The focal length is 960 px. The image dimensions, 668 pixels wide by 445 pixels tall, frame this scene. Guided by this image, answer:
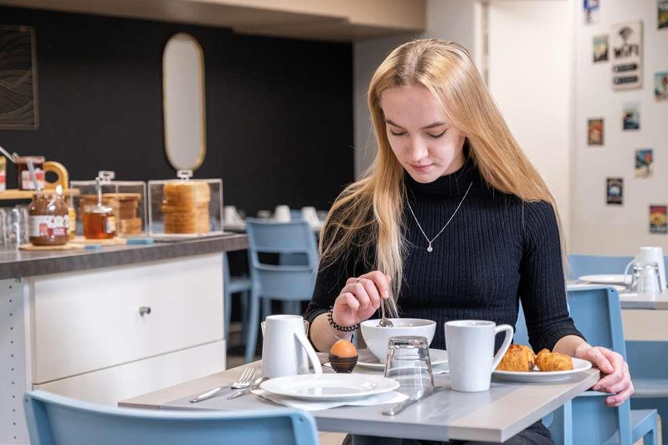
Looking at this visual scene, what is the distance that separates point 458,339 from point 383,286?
185 mm

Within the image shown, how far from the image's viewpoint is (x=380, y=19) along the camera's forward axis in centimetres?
675

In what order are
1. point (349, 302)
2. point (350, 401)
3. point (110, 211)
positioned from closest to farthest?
1. point (350, 401)
2. point (349, 302)
3. point (110, 211)

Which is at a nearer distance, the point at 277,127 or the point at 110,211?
the point at 110,211

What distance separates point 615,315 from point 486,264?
22.6 inches

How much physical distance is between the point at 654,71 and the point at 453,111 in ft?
12.7

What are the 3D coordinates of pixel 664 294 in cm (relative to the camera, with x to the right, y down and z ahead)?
(100, 22, 290)

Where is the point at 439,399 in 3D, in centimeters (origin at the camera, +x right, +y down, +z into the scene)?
(15, 25, 135)

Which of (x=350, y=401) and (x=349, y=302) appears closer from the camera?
(x=350, y=401)

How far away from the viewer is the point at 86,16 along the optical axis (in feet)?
19.4

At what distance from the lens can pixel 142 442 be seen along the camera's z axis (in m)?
1.06

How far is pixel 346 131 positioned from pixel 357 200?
5.71m

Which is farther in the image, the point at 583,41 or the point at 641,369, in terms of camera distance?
the point at 583,41

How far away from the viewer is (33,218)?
9.58 ft

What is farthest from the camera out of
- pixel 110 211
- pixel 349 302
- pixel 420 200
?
pixel 110 211

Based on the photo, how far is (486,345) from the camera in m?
1.39

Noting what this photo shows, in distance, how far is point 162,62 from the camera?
6.35 meters

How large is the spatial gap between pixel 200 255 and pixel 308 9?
3277 mm

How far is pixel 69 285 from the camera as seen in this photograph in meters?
2.70

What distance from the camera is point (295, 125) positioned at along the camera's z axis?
23.8ft

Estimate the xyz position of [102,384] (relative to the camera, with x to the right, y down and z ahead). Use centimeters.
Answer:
(-68, 47, 280)

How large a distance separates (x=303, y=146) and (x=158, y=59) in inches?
56.8

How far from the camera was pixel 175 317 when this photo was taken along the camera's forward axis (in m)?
3.10
